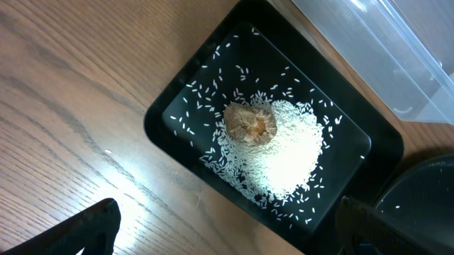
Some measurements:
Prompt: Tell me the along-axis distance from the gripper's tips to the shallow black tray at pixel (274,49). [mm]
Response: 224 millimetres along the approach axis.

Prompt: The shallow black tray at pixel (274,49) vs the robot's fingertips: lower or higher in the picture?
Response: The shallow black tray at pixel (274,49) is higher in the picture.

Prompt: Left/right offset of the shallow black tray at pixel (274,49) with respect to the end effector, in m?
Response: 0.057 metres right, roughly.

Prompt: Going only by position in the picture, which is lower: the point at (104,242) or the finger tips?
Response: In the picture, the point at (104,242) appears lower than the finger tips.

